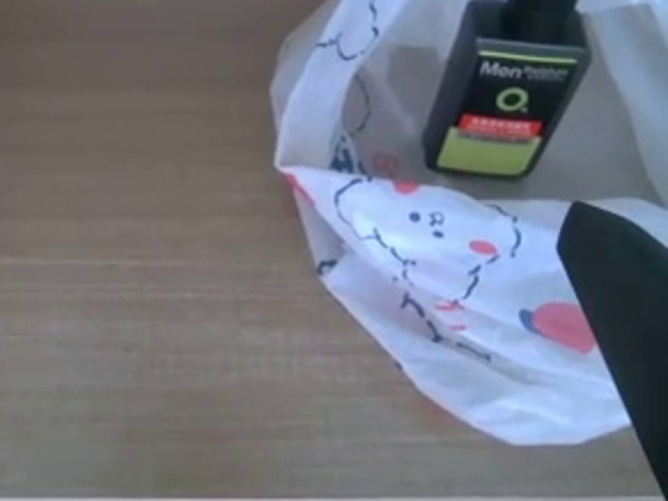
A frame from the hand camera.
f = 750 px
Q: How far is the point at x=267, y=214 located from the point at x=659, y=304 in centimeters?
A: 33.9 cm
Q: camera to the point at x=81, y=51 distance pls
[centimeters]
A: 49.0 cm
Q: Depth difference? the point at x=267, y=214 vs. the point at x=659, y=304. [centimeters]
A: 32.8 cm
